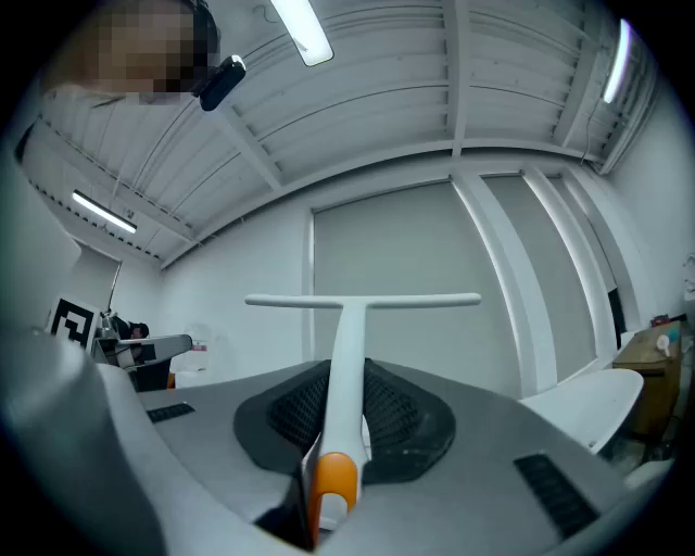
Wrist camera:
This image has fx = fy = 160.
(1) The spot at pixel x=480, y=165 is how far from the camera? Reply in plain English.
Solution: The photo places the spot at pixel x=480, y=165 at a depth of 1.26 m.
(2) i need the depth for the spot at pixel x=252, y=224
Reply in plain English.
Solution: The spot at pixel x=252, y=224 lies at roughly 1.85 m from the camera.
(3) How far into the scene is the spot at pixel x=431, y=260, counting from the camera? Reply in plain English.
Solution: The spot at pixel x=431, y=260 is at a depth of 1.22 m.
